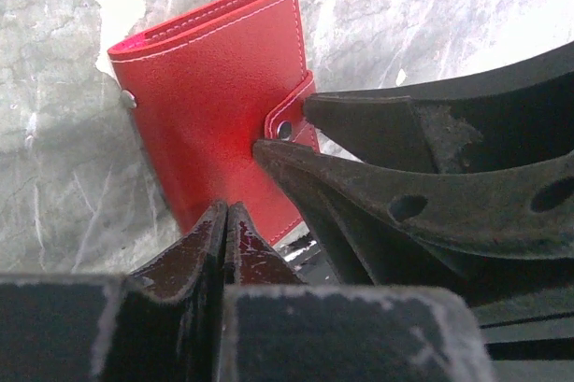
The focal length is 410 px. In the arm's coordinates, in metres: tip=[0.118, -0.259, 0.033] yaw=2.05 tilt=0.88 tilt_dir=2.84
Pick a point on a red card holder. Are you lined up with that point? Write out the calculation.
Red card holder: pixel (215, 76)
Going straight down, the gripper lands at: (229, 207)
Error right in the image ≈ 0.002 m
Error up in the image ≈ 0.046 m
Image right, in the arm's axes = (cos(yaw), sin(yaw)) = (cos(2.05), sin(2.05)) = (-0.461, 0.887)
Image up, in the arm's axes = (-sin(yaw), cos(yaw)) = (-0.887, -0.461)
Move = error right * image right + error up * image up = 0.002 * (-0.461, 0.887) + 0.046 * (-0.887, -0.461) = (-0.042, -0.019) m
Goal = tip + move = (0.118, -0.259) + (-0.042, -0.019) = (0.076, -0.278) m
Distance to move = sqrt((-0.042)^2 + (-0.019)^2) = 0.046 m
Lined up (within 0.02 m)? 0.046 >= 0.02, so no
